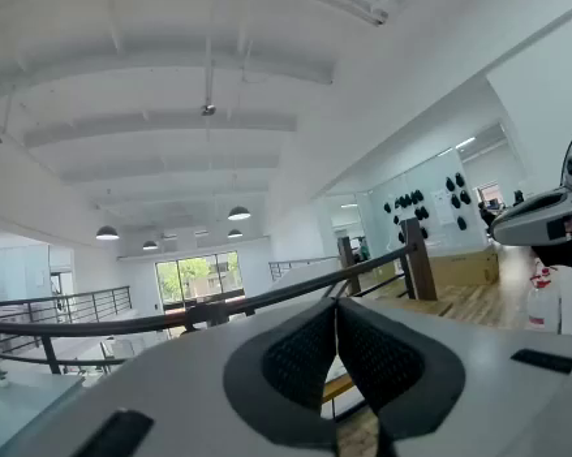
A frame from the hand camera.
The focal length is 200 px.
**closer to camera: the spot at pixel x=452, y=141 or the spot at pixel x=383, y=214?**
The spot at pixel x=452, y=141.

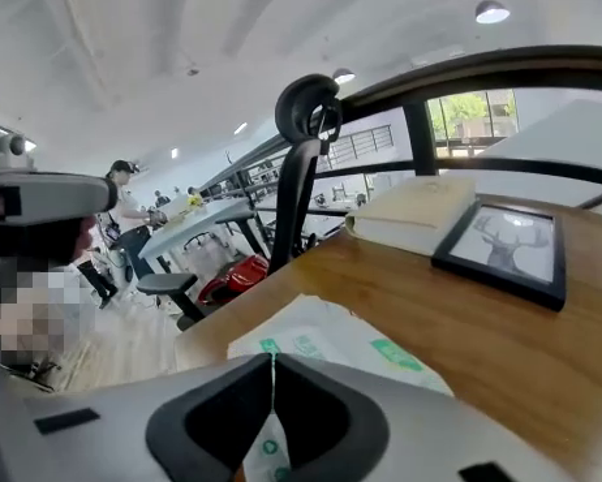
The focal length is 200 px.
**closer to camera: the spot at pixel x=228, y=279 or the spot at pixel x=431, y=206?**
The spot at pixel x=431, y=206.

